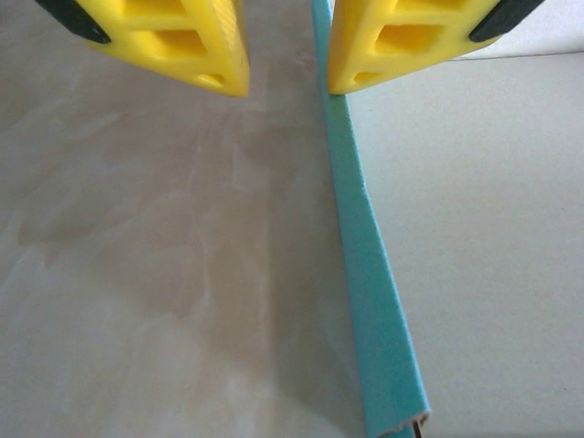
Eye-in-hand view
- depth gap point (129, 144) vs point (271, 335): 4.1 centimetres.
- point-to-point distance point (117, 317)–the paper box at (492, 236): 9.9 centimetres.
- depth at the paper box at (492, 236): 9.6 centimetres.
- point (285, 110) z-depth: 13.1 centimetres.
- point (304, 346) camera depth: 8.1 centimetres.
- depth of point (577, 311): 8.3 centimetres.
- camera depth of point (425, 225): 9.9 centimetres.
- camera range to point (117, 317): 8.7 centimetres.
